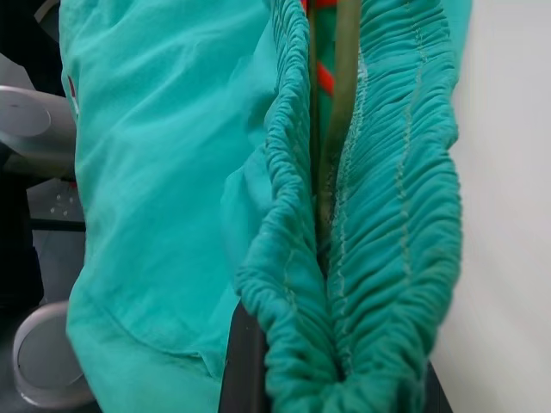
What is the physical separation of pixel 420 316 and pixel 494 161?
0.379ft

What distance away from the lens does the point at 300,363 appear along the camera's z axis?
64mm

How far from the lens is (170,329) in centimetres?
12.0

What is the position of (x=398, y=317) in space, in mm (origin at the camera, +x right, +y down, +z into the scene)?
(28, 25, 76)

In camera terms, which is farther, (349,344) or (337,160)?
(337,160)

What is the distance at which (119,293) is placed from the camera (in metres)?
0.133

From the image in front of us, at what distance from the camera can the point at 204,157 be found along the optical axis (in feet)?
0.449

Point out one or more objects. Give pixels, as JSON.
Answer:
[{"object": "hanger wire", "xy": [344, 86]}, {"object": "gathered waistband", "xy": [396, 216]}]

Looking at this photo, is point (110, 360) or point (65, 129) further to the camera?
point (65, 129)

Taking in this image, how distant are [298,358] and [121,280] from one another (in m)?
0.094

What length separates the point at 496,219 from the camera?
15.2 centimetres

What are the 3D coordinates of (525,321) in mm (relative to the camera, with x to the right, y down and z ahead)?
(109, 49, 144)

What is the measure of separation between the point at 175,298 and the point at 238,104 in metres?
0.081

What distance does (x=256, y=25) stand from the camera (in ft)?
0.501

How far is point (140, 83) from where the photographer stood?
168 mm

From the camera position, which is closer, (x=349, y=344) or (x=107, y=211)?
(x=349, y=344)

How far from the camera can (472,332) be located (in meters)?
0.146

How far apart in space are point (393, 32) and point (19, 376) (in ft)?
1.179
